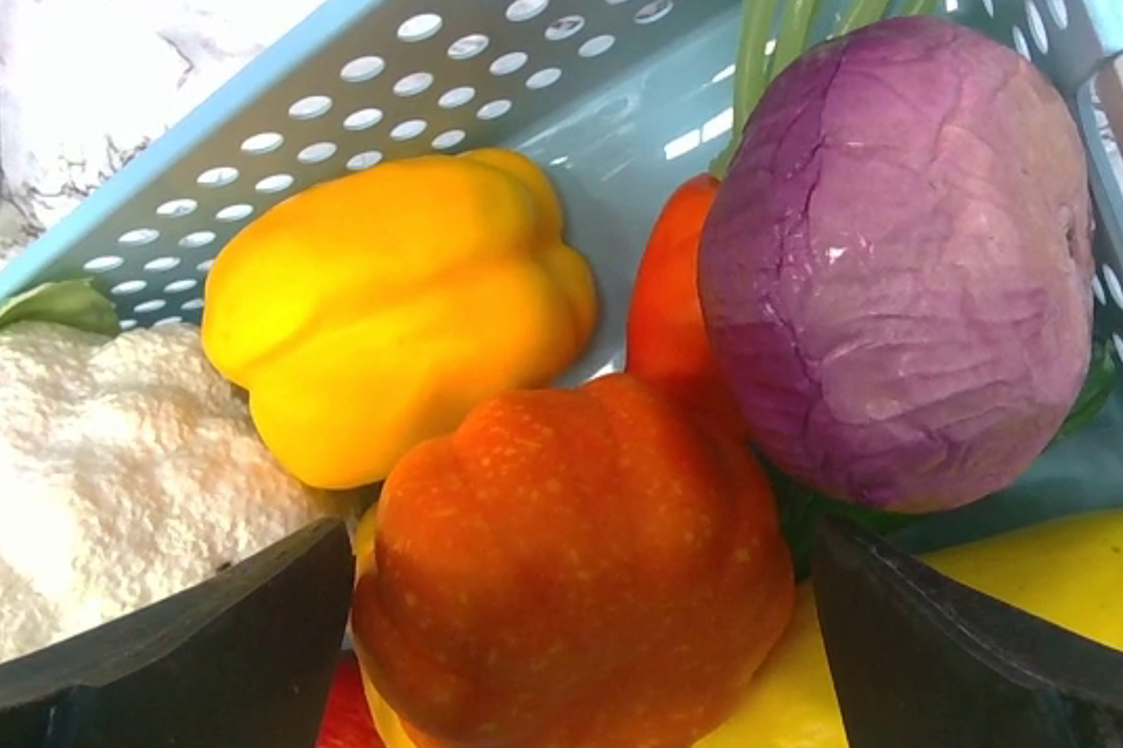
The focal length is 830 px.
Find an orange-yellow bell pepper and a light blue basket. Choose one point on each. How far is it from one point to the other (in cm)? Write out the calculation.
Orange-yellow bell pepper: pixel (413, 288), depth ≈ 17.0 cm
Light blue basket: pixel (573, 45), depth ≈ 17.1 cm
Offset across the image ≈ 6.1 cm
Depth offset = 17.1 - 17.0 = 0.1 cm
Total distance = sqrt(offset across the image^2 + depth offset^2) = sqrt(6.1^2 + 0.1^2) = 6.1 cm
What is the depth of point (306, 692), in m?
0.126
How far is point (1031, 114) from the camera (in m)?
0.106
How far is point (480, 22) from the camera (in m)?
0.151
